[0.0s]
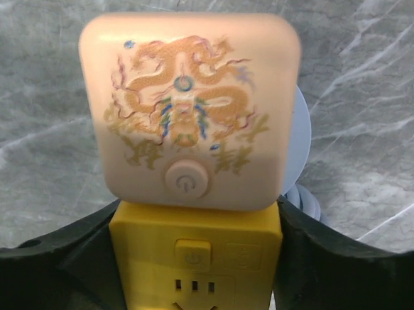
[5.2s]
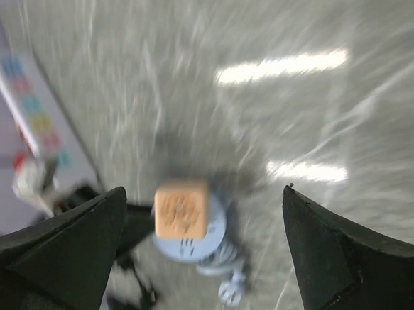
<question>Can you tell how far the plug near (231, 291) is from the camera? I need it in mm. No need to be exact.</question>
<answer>Roughly 394 mm from the viewpoint.</answer>
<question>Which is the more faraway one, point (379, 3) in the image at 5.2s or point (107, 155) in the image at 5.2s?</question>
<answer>Point (107, 155) in the image at 5.2s, by depth.</answer>
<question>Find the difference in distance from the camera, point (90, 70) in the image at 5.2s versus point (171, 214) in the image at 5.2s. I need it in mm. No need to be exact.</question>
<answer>About 187 mm.</answer>
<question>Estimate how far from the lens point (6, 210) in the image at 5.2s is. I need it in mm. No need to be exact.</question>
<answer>Roughly 702 mm from the viewpoint.</answer>
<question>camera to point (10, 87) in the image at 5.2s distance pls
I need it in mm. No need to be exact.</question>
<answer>It's about 552 mm away.</answer>
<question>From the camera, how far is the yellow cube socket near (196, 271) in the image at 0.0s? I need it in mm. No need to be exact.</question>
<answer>Maybe 100 mm.</answer>
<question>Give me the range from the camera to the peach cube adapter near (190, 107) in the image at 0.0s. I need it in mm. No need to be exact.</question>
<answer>The peach cube adapter near (190, 107) in the image at 0.0s sits about 76 mm away.</answer>
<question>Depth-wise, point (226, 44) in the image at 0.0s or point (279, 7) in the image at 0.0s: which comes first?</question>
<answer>Point (226, 44) in the image at 0.0s is closer to the camera.</answer>
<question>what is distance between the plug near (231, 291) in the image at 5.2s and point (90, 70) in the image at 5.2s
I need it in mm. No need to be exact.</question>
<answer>Straight line: 427 mm.</answer>
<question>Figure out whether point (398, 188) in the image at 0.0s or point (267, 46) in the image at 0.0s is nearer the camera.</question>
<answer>Going with point (267, 46) in the image at 0.0s.</answer>
